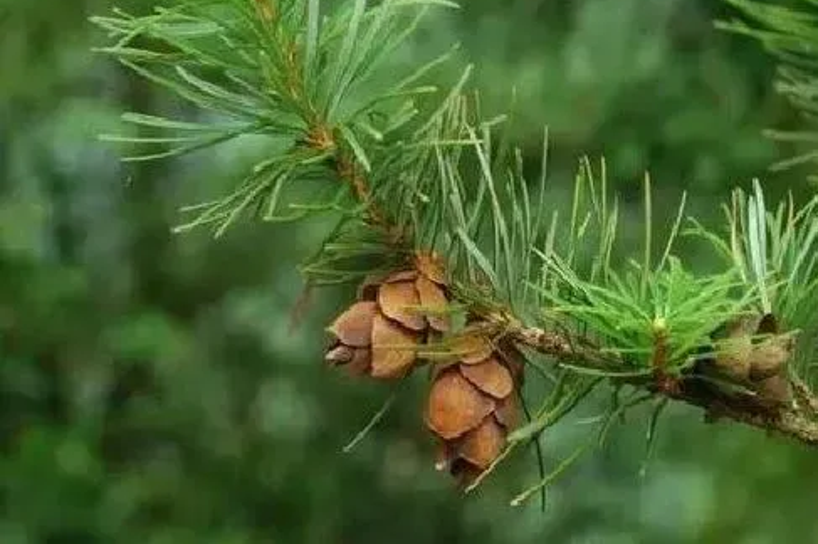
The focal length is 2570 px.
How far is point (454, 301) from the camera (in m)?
0.427
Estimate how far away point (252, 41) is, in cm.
42.6
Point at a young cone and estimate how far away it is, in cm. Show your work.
Location: (474, 408)
Endpoints: (457, 481), (492, 345)
Span in the image = √((492 − 457)² + (481 − 345)²) = 140 px
True span ≈ 2.3 cm
Distance = focal length × true span / span in the image = 2570 × 2.3 / 140 = 42.2 cm
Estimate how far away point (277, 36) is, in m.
0.423
